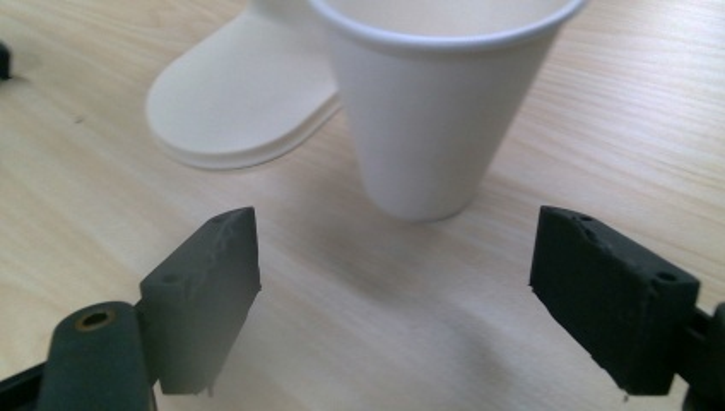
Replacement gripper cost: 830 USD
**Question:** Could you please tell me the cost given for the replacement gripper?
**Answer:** 830 USD

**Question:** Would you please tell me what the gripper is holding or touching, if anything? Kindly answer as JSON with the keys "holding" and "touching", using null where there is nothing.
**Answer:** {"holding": null, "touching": null}

**Question:** What's the camera's distance to point [195, 254]? Round it. Tell me briefly.
**Answer:** Approximately 3 inches.

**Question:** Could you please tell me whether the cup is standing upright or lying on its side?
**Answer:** The cup is standing upright.

**Question:** quick check: the white base plate at [238, 103] or the cup at [436, 110] closer to cam? Answer in a sentence.
**Answer:** The cup is nearer.

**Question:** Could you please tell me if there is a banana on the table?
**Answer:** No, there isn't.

